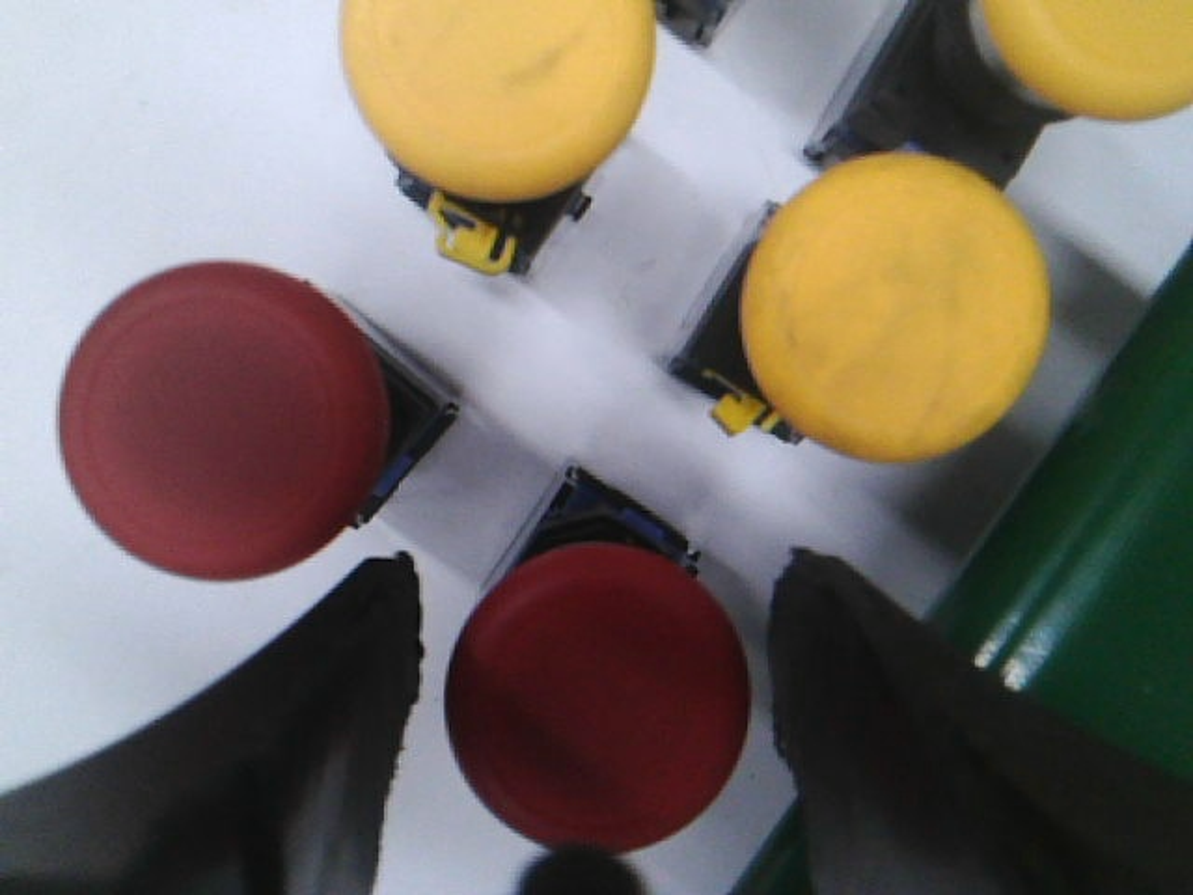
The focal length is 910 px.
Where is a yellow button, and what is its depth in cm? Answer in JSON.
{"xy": [897, 289], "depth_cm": 11.3}
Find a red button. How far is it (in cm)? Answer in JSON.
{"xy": [226, 409], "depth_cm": 10.9}
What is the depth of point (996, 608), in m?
0.13
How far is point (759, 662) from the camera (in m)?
0.19
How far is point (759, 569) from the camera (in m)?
0.19
